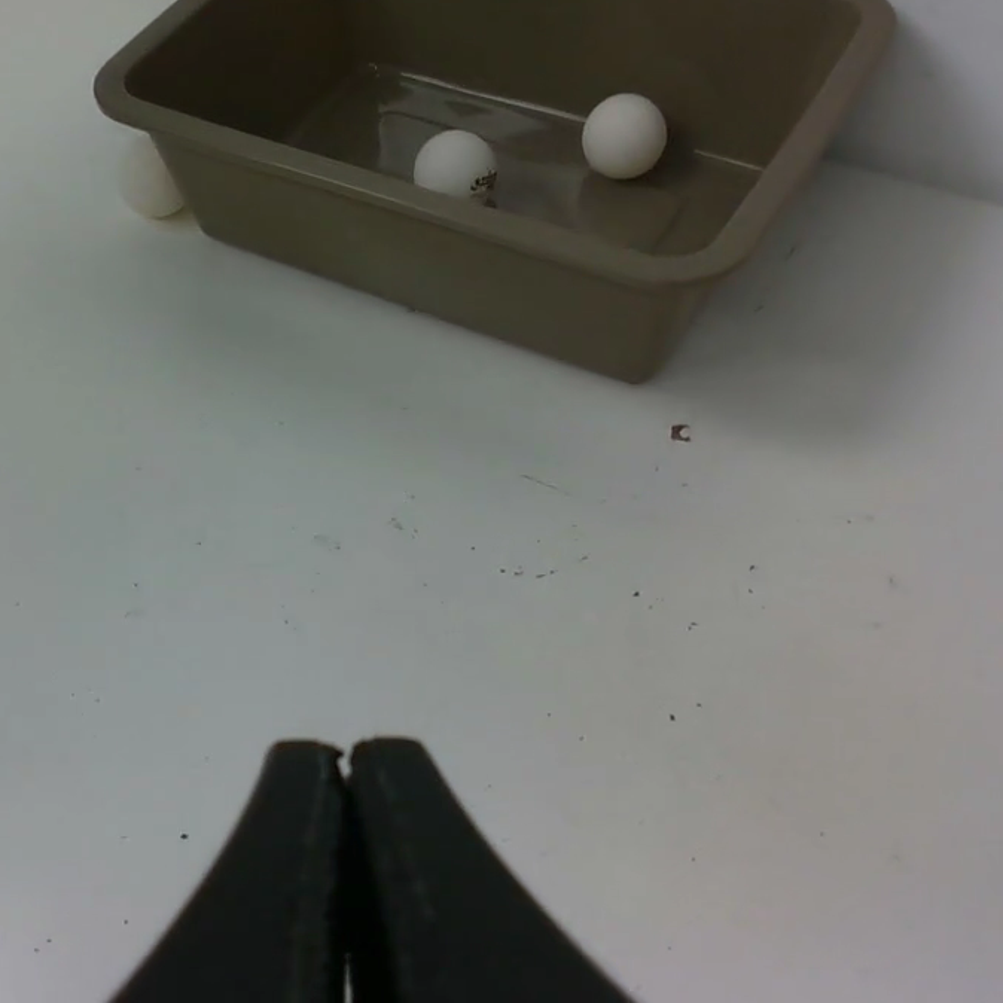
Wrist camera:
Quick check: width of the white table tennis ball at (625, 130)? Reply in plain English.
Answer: 40 millimeters or so.
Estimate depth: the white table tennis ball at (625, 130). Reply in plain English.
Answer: 653 millimeters, roughly.
